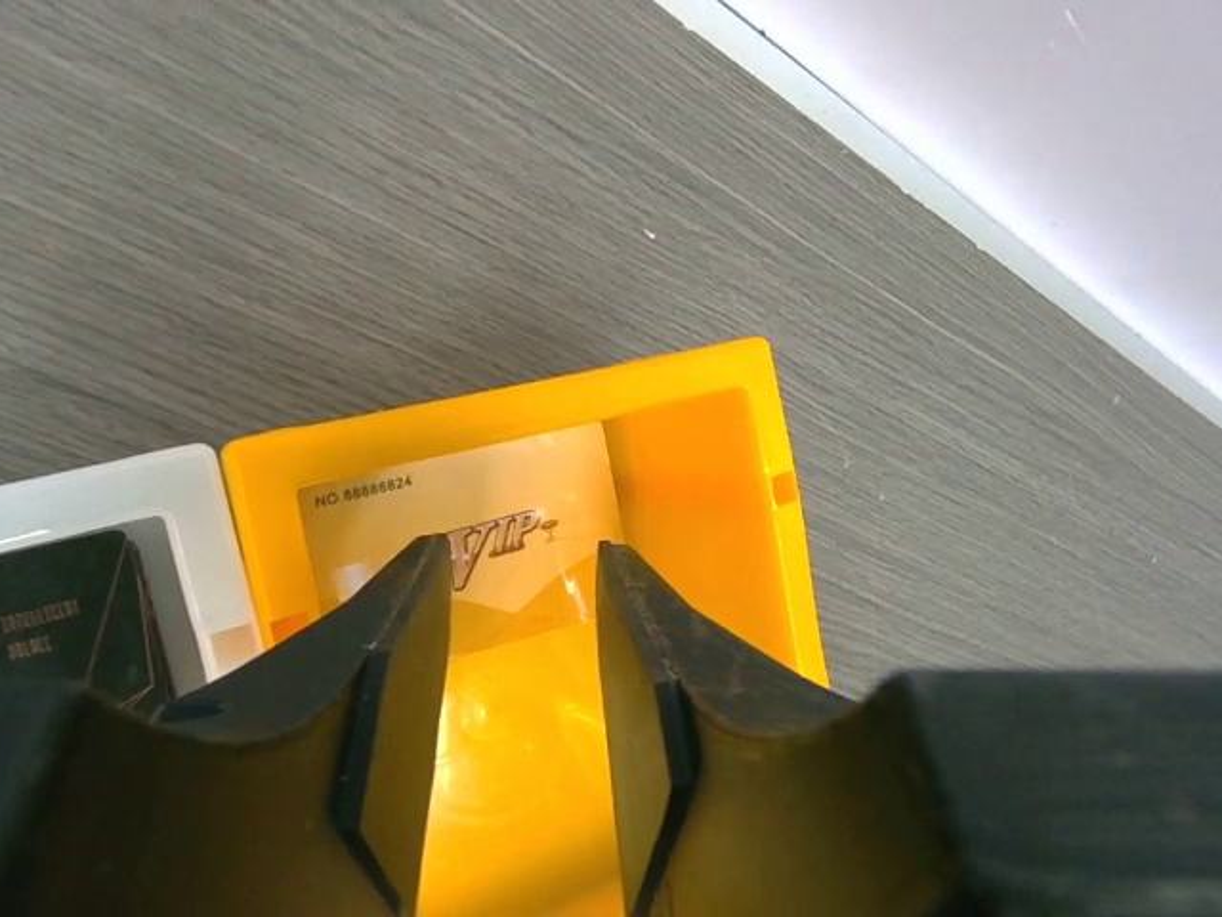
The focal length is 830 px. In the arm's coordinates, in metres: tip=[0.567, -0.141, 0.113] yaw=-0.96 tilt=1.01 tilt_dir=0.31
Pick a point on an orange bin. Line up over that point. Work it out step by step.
Orange bin: at (520, 858)
Where the gripper would land: (386, 549)
Gap right in the image ≈ 0.041 m
Gap up in the image ≈ -0.091 m
Image right, in the arm's axes = (cos(yaw), sin(yaw)) = (cos(-0.96), sin(-0.96)) = (0.574, -0.819)
Image up, in the arm's axes = (-sin(yaw), cos(yaw)) = (0.819, 0.574)
Move = gap right * image right + gap up * image up = 0.041 * (0.574, -0.819) + (-0.091) * (0.819, 0.574) = (-0.051, -0.086) m
New position = tip + move = (0.567, -0.141) + (-0.051, -0.086) = (0.516, -0.227) m
Length of the move = sqrt((-0.051)^2 + (-0.086)^2) = 0.100 m
Lined up to begin with (within 0.02 m)? 0.100 >= 0.02, so no
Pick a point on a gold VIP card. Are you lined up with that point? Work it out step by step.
Gold VIP card: at (514, 497)
Where the gripper would land: (386, 549)
Gap right in the image ≈ 0.030 m
Gap up in the image ≈ 0.015 m
Image right, in the arm's axes = (cos(yaw), sin(yaw)) = (cos(-0.96), sin(-0.96)) = (0.574, -0.819)
Image up, in the arm's axes = (-sin(yaw), cos(yaw)) = (0.819, 0.574)
Move = gap right * image right + gap up * image up = 0.030 * (0.574, -0.819) + 0.015 * (0.819, 0.574) = (0.030, -0.016) m
New position = tip + move = (0.567, -0.141) + (0.030, -0.016) = (0.597, -0.157) m
Length of the move = sqrt(0.030^2 + (-0.016)^2) = 0.034 m
Lined up (within 0.02 m)? 0.034 >= 0.02, so no
